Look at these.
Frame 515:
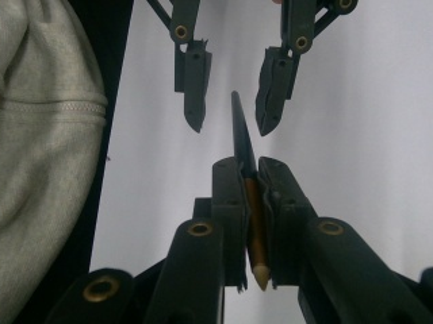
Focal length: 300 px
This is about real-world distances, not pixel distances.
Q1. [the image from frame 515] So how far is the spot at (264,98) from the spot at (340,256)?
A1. 10.1 cm

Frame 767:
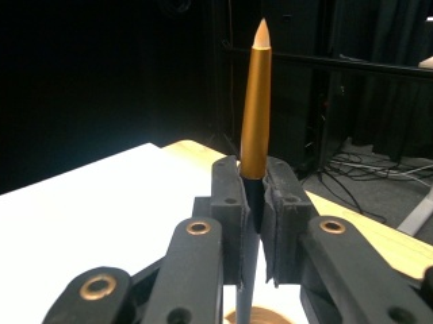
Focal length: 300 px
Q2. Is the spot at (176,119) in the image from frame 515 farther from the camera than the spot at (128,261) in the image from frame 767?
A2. No

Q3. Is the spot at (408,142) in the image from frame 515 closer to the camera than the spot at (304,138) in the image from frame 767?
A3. Yes

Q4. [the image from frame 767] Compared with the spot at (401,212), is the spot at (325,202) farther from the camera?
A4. No

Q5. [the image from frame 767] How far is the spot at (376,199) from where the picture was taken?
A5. 152.8 cm

